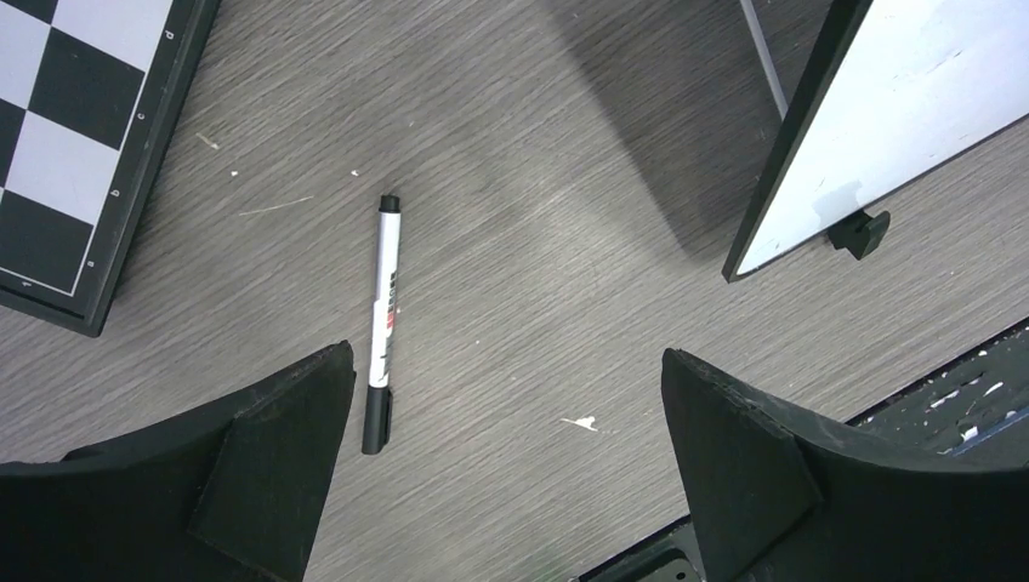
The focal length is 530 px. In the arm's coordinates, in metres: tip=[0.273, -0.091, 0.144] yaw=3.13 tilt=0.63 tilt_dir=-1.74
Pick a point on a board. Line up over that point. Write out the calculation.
Board: at (97, 55)
Spot straight below the gripper: (481, 267)
Offset right in the image: about -0.156 m
Offset up in the image: about 0.097 m
Image right, in the arm's axes = (cos(yaw), sin(yaw)) = (cos(3.13), sin(3.13)) = (-1.000, 0.012)
Image up, in the arm's axes = (-sin(yaw), cos(yaw)) = (-0.012, -1.000)
Move = offset right * image right + offset up * image up = -0.156 * (-1.000, 0.012) + 0.097 * (-0.012, -1.000) = (0.155, -0.099) m
New position = tip + move = (0.273, -0.091) + (0.155, -0.099) = (0.428, -0.190) m
Length of the move = sqrt(0.155^2 + (-0.099)^2) = 0.184 m
Already lined up (within 0.02 m)? 0.184 >= 0.02, so no
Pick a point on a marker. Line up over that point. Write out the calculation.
Marker: at (384, 308)
Spot straight below the gripper: (481, 267)
Offset right in the image: about -0.051 m
Offset up in the image: about -0.020 m
Image right, in the arm's axes = (cos(yaw), sin(yaw)) = (cos(3.13), sin(3.13)) = (-1.000, 0.012)
Image up, in the arm's axes = (-sin(yaw), cos(yaw)) = (-0.012, -1.000)
Move = offset right * image right + offset up * image up = -0.051 * (-1.000, 0.012) + (-0.020) * (-0.012, -1.000) = (0.051, 0.019) m
New position = tip + move = (0.273, -0.091) + (0.051, 0.019) = (0.324, -0.072) m
Length of the move = sqrt(0.051^2 + 0.019^2) = 0.054 m
Already lined up (within 0.02 m)? 0.054 >= 0.02, so no
